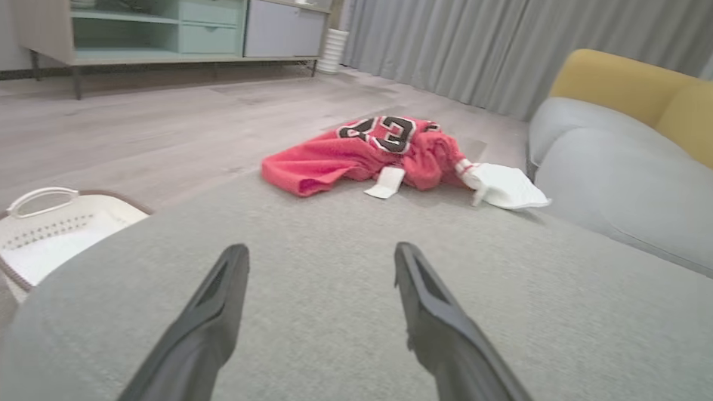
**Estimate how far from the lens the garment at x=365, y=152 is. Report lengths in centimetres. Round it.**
44 cm

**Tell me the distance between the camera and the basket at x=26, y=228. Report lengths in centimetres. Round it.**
60 cm

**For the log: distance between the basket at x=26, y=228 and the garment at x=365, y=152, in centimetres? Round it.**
64 cm

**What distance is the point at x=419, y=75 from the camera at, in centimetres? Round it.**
381 cm

